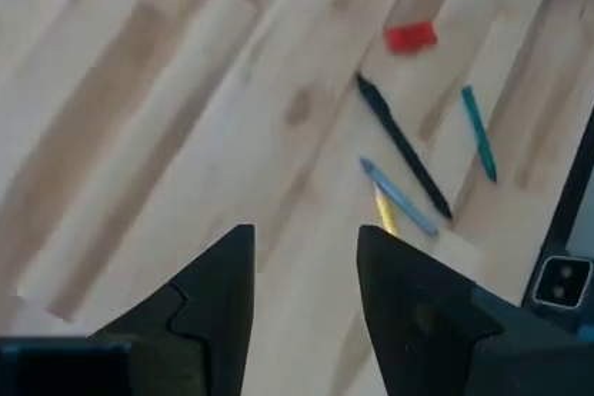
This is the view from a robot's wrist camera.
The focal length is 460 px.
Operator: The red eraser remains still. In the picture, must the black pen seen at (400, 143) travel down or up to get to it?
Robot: Up
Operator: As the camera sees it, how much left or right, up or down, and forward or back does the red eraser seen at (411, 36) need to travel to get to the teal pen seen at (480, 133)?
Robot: 0.06 m right, then 0.09 m down, then 0.00 m forward
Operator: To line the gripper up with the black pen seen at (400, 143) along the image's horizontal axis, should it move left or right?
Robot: Right
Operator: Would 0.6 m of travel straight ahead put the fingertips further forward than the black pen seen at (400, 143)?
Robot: Yep
